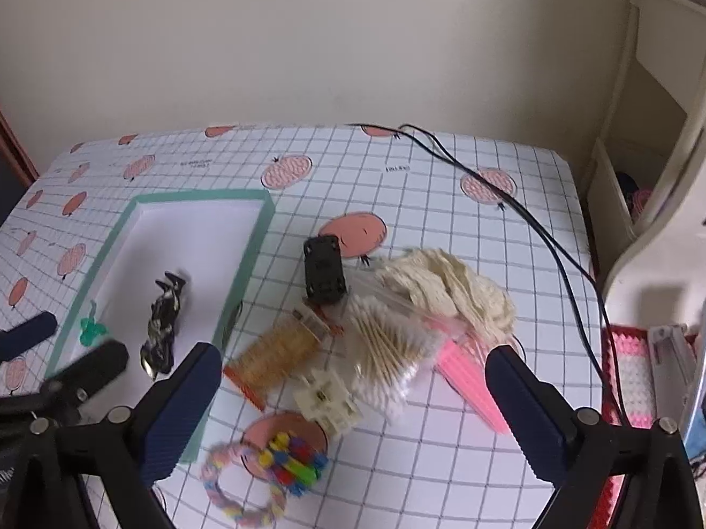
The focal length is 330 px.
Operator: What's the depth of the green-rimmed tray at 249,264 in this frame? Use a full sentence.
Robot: Looking through the camera, the green-rimmed tray at 249,264 is about 34.5 centimetres away.
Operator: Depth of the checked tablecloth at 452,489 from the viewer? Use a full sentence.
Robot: The distance between the lens and the checked tablecloth at 452,489 is 17.4 centimetres.
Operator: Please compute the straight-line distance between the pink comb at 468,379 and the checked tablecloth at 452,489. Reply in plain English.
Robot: Straight-line distance, the pink comb at 468,379 to the checked tablecloth at 452,489: 8.5 centimetres.
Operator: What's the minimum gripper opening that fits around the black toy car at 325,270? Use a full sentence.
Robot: In reality, the black toy car at 325,270 is 3.6 centimetres wide.
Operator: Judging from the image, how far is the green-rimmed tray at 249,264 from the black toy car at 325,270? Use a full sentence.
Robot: The green-rimmed tray at 249,264 and the black toy car at 325,270 sit about 9.8 centimetres from each other.
